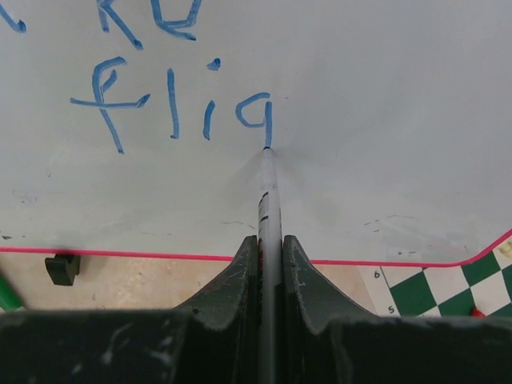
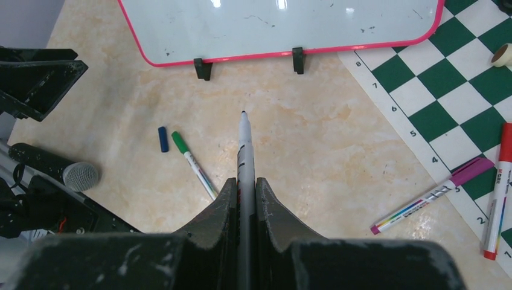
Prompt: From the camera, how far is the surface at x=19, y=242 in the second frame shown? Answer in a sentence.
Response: Seen from the camera, the surface at x=19, y=242 in the second frame shown lies at a depth of 0.516 metres.

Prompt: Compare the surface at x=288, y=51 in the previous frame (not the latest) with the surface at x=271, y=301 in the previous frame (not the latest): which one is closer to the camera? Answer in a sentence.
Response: Measured from the camera, the closer of the surface at x=288, y=51 in the previous frame (not the latest) and the surface at x=271, y=301 in the previous frame (not the latest) is the surface at x=271, y=301 in the previous frame (not the latest).

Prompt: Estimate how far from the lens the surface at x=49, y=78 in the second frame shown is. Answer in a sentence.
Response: The depth at the surface at x=49, y=78 in the second frame shown is 0.300 metres.

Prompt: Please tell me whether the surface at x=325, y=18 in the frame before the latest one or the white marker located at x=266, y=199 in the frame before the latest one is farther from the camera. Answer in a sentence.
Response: Of the surface at x=325, y=18 in the frame before the latest one and the white marker located at x=266, y=199 in the frame before the latest one, the one farther from the camera is the white marker located at x=266, y=199 in the frame before the latest one.

